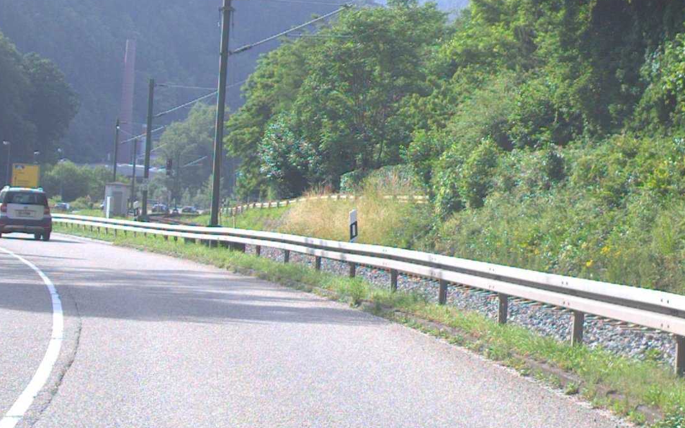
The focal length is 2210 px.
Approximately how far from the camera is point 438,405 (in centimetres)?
1644

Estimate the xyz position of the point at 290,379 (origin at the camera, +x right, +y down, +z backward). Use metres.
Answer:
(-0.44, 1.39, -18.60)

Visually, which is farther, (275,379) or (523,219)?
(523,219)

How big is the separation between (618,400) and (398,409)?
164cm

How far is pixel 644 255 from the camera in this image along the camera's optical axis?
137 feet

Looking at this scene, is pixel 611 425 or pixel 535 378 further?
pixel 535 378

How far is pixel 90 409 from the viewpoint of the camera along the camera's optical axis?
1559 centimetres

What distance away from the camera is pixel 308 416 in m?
15.5

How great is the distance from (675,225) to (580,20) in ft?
86.8

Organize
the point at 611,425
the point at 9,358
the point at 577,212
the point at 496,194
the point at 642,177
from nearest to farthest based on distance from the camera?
1. the point at 611,425
2. the point at 9,358
3. the point at 642,177
4. the point at 577,212
5. the point at 496,194

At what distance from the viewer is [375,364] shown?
20337mm

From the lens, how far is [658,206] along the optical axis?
139 feet

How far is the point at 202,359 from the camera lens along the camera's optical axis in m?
20.5

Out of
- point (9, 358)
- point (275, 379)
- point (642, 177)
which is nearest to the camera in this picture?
point (275, 379)

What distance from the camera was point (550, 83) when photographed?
69815mm

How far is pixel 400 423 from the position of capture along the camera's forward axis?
15092mm

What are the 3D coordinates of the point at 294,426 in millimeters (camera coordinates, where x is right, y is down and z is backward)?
(-322, 1411, -14743)

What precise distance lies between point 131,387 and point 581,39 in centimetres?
4896

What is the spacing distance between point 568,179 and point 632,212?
816 centimetres

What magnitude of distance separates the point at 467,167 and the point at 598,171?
50.4ft

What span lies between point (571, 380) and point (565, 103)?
5041cm

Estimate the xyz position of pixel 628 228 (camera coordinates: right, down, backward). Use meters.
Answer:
(5.81, 0.28, -44.80)

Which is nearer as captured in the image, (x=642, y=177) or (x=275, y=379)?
(x=275, y=379)
